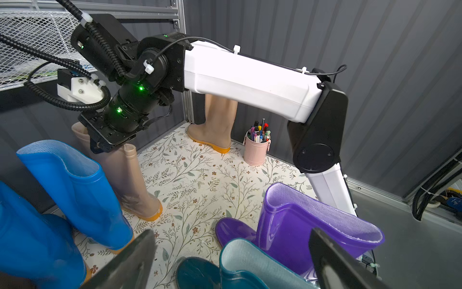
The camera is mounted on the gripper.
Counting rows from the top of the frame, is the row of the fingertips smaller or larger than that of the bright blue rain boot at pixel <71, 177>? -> The row number is larger for the fingertips.
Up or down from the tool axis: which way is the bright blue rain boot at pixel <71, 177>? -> The gripper should go down.
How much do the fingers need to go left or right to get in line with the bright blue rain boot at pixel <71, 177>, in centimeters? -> About 25.2cm left, I think.
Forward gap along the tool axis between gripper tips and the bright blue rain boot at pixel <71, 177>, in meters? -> 0.143m along the approach axis.
